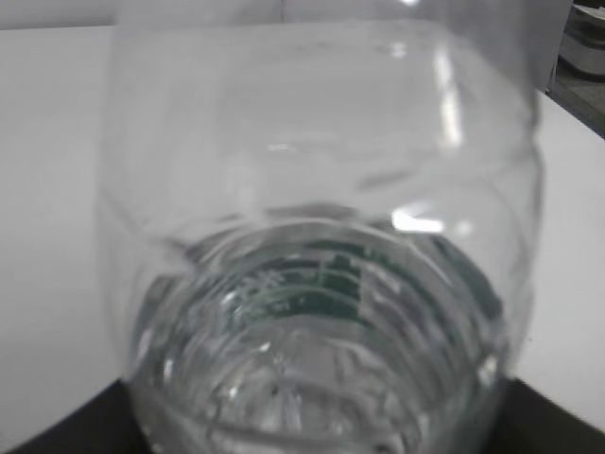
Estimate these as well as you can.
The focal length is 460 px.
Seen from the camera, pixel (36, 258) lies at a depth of 22.0 cm.
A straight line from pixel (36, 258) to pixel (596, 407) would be 23.6 cm long.
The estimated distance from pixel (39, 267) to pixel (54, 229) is 2.8 cm.
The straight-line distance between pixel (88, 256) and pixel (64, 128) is 14.7 cm.
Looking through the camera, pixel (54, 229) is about 23.8 cm away.
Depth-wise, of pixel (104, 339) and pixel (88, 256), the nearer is pixel (104, 339).
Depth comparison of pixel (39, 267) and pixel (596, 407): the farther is pixel (39, 267).
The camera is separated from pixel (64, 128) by 32.7 cm.
